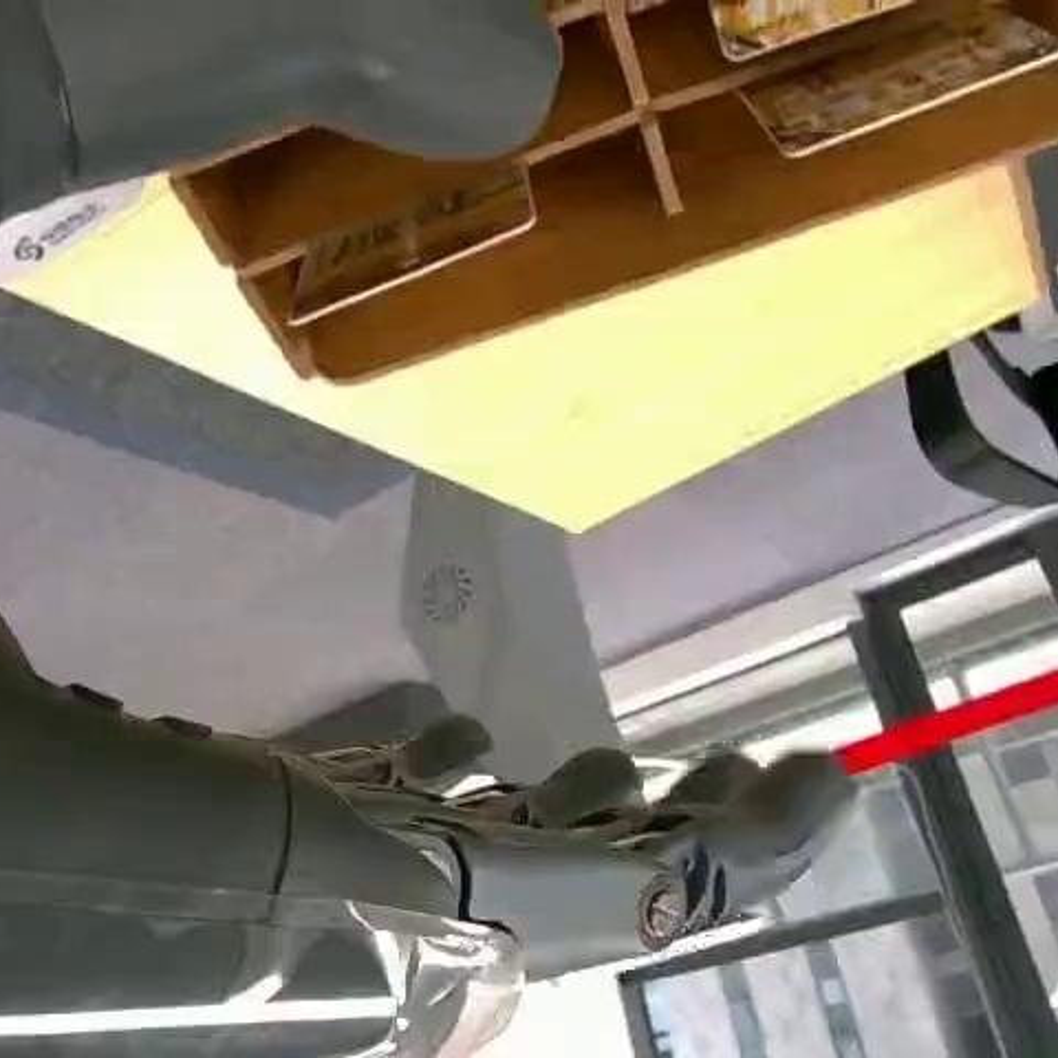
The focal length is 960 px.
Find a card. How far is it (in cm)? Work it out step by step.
Pixel: (378, 254)
Edges: (296, 287), (529, 192)
Size in the image = √((529 - 296)² + (287 - 192)²) = 252 px
True size ≈ 5.5 cm
Depth = focal length × true size / size in the image = 960 × 5.5 / 252 = 21.0 cm
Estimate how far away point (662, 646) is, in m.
3.583
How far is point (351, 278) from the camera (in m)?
0.203
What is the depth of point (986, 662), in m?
3.391
